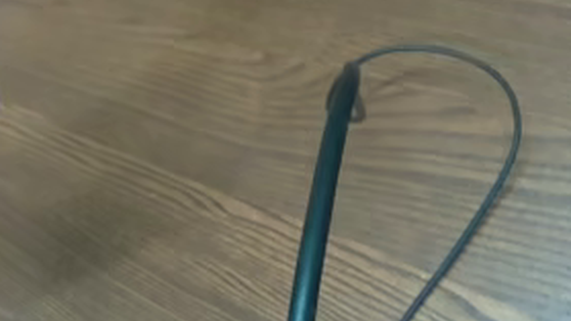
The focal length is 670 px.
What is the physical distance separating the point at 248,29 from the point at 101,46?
0.524 feet

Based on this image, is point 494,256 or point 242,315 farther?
point 242,315

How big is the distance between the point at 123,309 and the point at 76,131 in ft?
0.600

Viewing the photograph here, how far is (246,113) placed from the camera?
537 mm

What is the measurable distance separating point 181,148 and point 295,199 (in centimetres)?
11.9

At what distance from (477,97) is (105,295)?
32.0cm

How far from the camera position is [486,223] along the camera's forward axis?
0.424m

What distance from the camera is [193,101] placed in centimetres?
56.6

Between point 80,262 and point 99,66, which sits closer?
point 80,262

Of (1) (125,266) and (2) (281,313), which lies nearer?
(2) (281,313)

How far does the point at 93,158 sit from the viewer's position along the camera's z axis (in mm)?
587

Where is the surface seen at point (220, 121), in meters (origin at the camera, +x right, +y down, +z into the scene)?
(-0.053, -0.032, 0.545)

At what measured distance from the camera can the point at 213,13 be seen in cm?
59.7

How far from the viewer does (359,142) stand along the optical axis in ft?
1.590

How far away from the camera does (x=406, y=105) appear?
48.2 centimetres

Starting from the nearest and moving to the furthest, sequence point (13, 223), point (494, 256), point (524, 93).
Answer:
1. point (494, 256)
2. point (524, 93)
3. point (13, 223)

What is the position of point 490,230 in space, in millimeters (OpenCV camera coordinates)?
(131, 44, 421)

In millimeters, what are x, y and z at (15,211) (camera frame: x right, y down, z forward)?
(-242, 46, 599)

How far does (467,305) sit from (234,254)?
0.172 m

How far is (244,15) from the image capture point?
0.582m

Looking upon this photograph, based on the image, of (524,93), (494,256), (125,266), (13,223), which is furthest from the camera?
(13,223)

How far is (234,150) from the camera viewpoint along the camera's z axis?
0.528m

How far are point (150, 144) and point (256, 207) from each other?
125 mm
